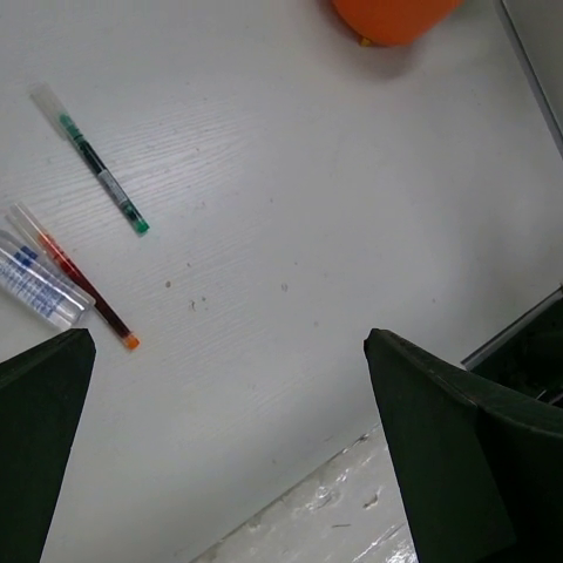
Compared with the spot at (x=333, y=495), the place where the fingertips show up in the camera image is higher.
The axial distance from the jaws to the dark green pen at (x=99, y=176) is 22 cm.
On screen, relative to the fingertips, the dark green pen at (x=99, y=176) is higher.
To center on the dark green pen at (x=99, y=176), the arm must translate left.
